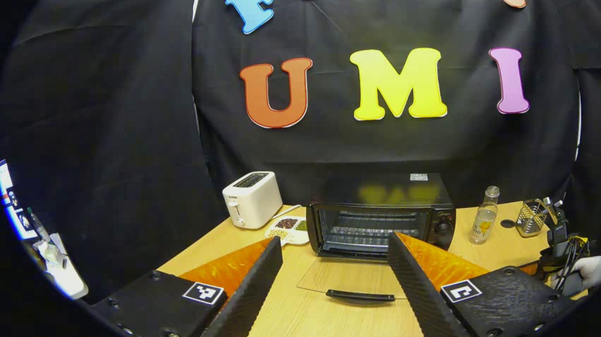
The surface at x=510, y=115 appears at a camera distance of 52.1 cm.
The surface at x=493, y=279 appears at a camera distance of 5.7 cm.
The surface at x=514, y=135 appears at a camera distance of 53.6 cm.
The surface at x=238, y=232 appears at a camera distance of 70.0 cm.
